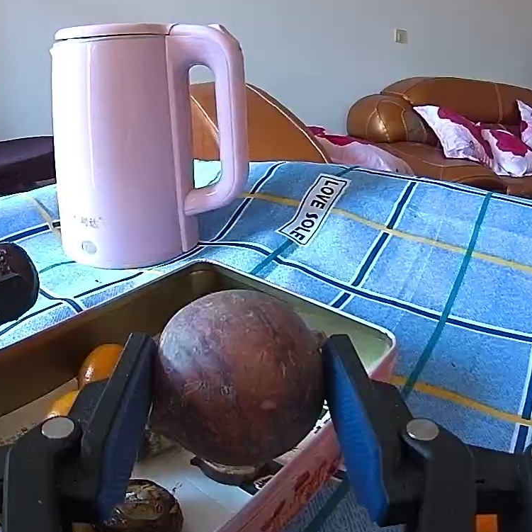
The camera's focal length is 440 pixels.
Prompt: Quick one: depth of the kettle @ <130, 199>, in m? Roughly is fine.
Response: Roughly 0.37 m.

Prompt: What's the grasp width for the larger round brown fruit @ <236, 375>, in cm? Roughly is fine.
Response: Roughly 4 cm.

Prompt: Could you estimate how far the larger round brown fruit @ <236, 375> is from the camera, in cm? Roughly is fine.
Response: Roughly 10 cm.

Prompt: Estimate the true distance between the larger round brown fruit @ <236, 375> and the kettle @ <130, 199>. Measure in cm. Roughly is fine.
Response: Roughly 29 cm.

